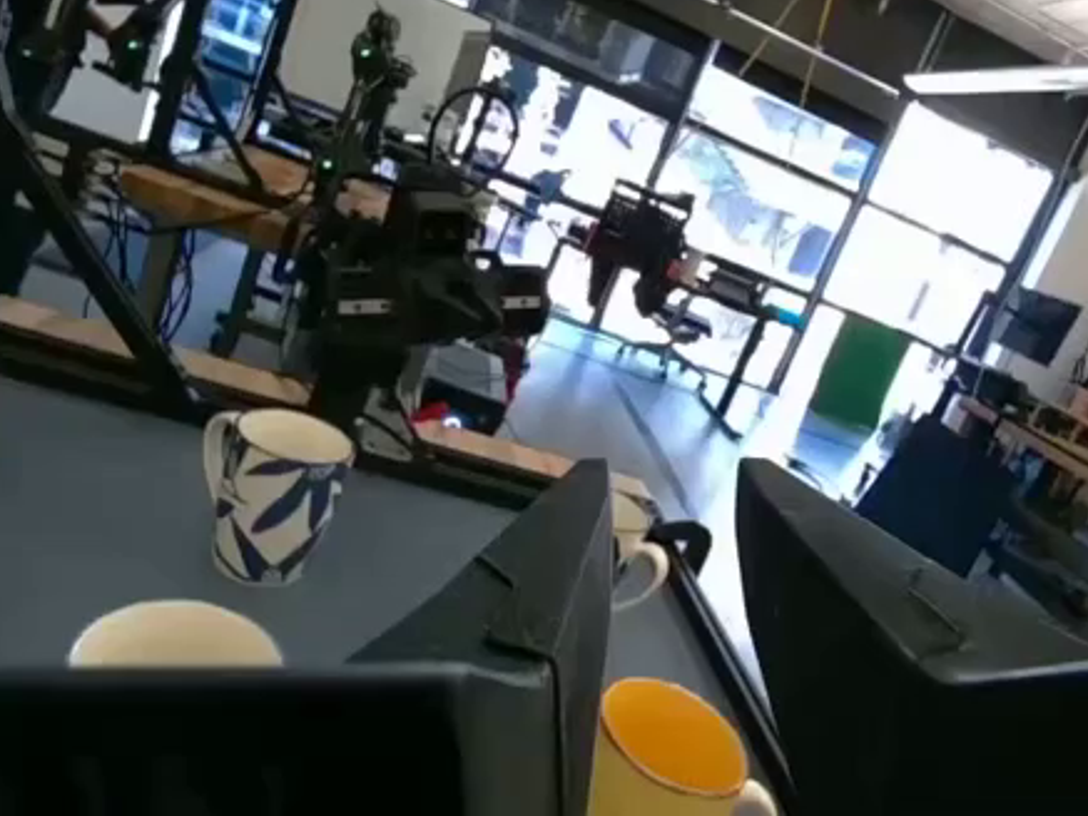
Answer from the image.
From the camera's view, which of the two is not the rightmost: the yellow mug at x=678, y=732 or the blue-patterned mug at x=280, y=454? the blue-patterned mug
Does dragging the blue-patterned mug at x=280, y=454 rightward take it away from the middle of the image? no
Looking from the bottom of the picture upward, is the blue-patterned mug at x=280, y=454 seen later than the yellow mug at x=678, y=732? yes
